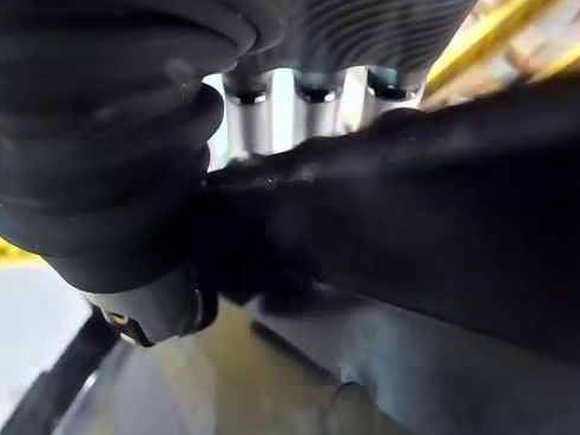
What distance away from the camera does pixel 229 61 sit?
6.8 cm

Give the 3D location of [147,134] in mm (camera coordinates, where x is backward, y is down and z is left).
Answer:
(-58, -14, 24)

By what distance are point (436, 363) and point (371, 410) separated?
0.079 feet

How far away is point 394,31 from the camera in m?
0.086

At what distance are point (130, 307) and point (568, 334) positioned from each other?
7.6 centimetres

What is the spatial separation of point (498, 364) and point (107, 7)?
7.8 centimetres

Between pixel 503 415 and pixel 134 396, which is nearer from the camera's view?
pixel 503 415

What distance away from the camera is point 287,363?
94 mm

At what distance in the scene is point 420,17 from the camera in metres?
0.083

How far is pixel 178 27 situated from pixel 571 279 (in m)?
0.066

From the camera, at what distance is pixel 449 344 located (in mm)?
66

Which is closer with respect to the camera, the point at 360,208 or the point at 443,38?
the point at 360,208

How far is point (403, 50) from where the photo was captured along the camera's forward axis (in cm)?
9.7

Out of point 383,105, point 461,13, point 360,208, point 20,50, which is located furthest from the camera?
point 383,105

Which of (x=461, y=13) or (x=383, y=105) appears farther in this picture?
(x=383, y=105)

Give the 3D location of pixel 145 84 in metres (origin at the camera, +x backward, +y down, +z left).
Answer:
(-0.054, -0.021, 0.023)

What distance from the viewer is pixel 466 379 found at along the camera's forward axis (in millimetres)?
64

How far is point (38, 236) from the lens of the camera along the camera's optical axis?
6.5 centimetres

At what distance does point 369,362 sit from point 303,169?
1.69 inches

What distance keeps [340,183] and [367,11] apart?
0.040 metres

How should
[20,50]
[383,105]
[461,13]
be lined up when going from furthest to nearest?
[383,105]
[461,13]
[20,50]

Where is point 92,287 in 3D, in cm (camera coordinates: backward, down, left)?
(-7.0, 1.4, 4.0)

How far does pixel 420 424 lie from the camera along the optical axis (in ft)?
0.238
